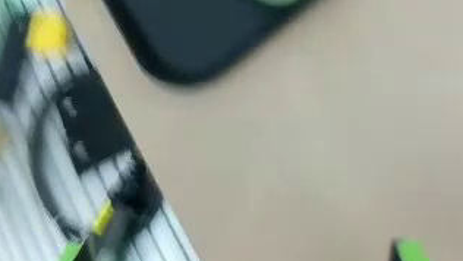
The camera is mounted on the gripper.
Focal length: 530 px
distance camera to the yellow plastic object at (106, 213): 596 millimetres
